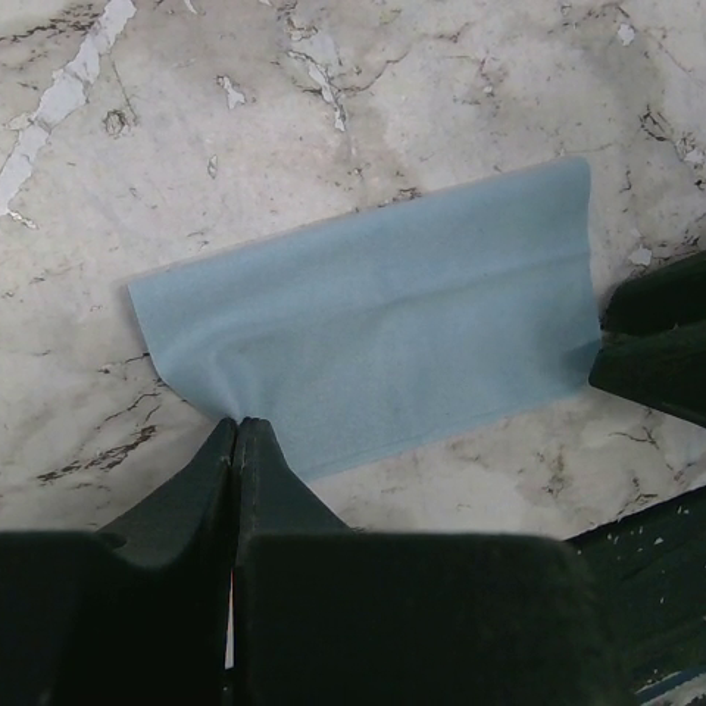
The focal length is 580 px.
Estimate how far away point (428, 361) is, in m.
0.165
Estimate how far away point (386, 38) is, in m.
0.154
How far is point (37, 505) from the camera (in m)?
0.141
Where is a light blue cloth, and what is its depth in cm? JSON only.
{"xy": [383, 331], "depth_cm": 16.0}
